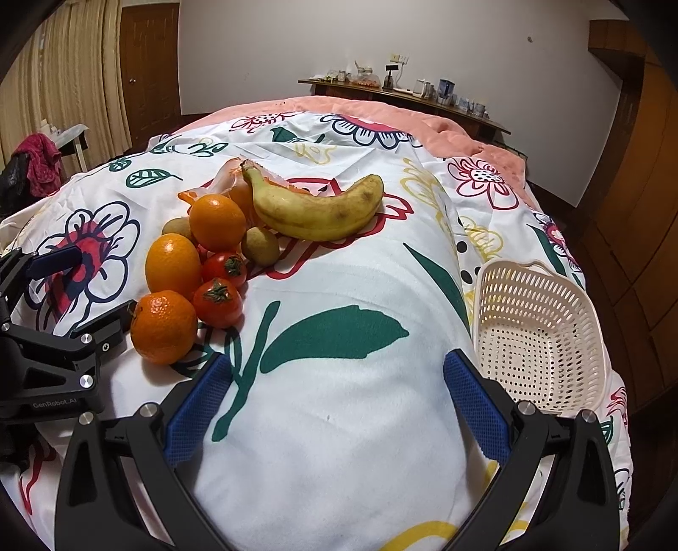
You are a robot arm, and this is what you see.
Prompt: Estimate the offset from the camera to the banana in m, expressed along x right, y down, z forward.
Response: [-0.027, -0.041, 0.161]

